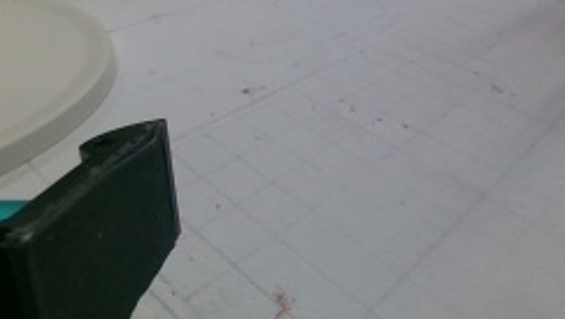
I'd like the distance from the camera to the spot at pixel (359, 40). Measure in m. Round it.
I'd estimate 0.35 meters.
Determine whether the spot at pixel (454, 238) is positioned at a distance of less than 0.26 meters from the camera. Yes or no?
yes
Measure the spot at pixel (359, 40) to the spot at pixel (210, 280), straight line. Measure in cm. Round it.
Roughly 22 centimeters.
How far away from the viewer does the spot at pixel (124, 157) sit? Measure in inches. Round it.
It's roughly 3 inches from the lens.
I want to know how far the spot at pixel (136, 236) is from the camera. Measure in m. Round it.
It's about 0.08 meters away.
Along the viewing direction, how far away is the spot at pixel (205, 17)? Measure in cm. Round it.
I'd estimate 37 centimeters.
